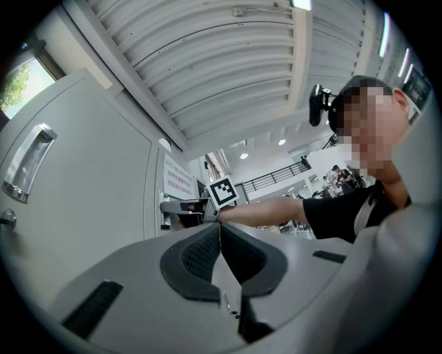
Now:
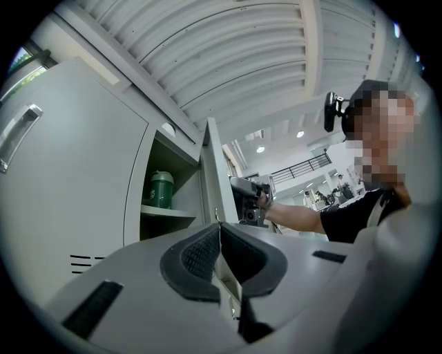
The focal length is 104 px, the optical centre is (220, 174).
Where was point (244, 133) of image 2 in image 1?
[229, 142]
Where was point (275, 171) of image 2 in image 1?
[257, 176]
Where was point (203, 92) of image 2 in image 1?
[193, 102]
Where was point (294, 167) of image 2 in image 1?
[276, 173]
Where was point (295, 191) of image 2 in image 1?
[277, 195]
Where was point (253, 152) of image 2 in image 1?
[237, 158]
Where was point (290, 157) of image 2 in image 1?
[272, 164]
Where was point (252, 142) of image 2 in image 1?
[236, 149]
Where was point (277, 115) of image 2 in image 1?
[261, 127]
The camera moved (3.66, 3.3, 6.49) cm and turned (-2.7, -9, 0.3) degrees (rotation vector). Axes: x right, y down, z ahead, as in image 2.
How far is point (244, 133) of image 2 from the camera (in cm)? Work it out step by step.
In image 1: (229, 142)
Lens distortion: small
Without the rotation = (229, 142) rotated by (2.7, 9, -0.3) degrees = (246, 136)
Parallax in y = 136 − 133 = 3 px, too small to triangulate
Depth by eye ≈ 140.5 cm
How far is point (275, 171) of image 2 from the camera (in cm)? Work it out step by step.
In image 1: (257, 176)
Lens distortion: small
Without the rotation = (257, 176) rotated by (2.7, 9, -0.3) degrees = (277, 171)
Parallax in x = 277 − 275 = 2 px, too small to triangulate
Depth by eye ≈ 578.3 cm
